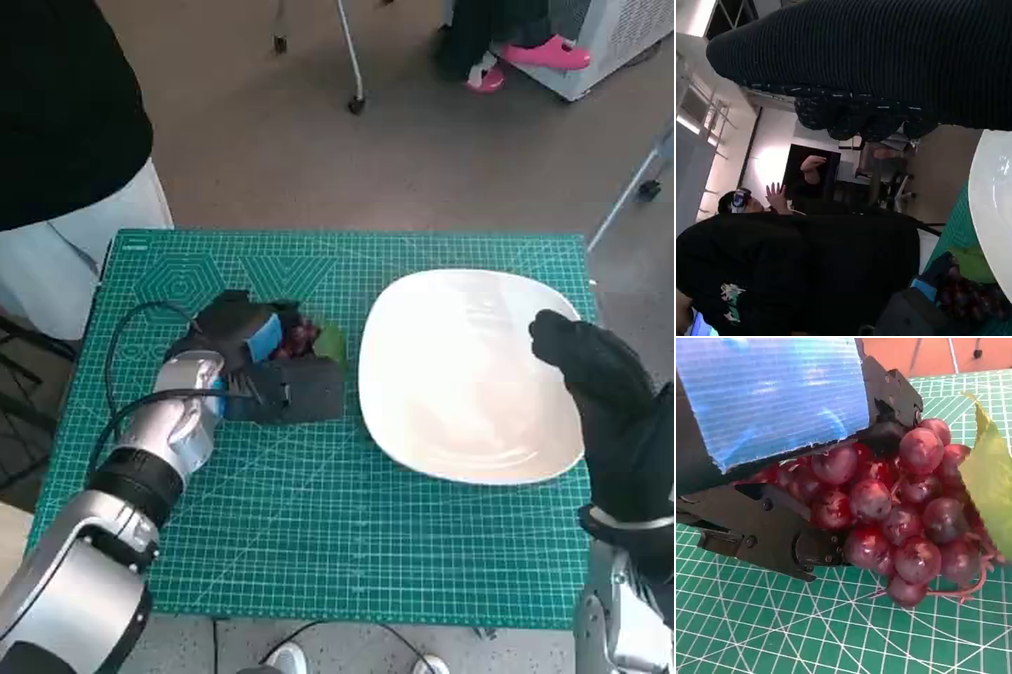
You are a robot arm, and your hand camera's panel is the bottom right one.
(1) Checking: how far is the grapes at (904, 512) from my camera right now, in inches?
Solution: 4.3 in
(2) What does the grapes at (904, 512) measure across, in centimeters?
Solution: 1.5 cm
